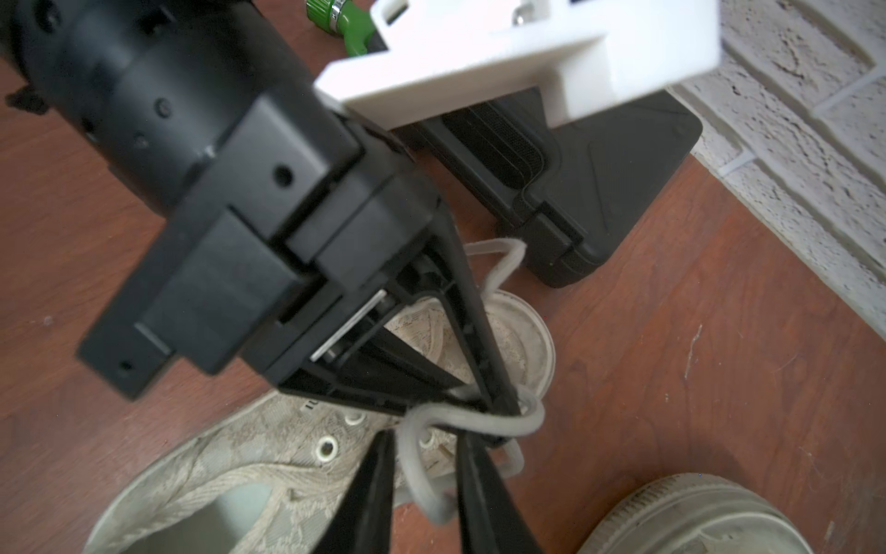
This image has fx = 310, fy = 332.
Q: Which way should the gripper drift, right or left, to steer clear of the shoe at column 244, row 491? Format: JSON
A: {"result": "right"}
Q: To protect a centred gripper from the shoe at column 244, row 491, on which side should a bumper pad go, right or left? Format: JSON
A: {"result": "left"}
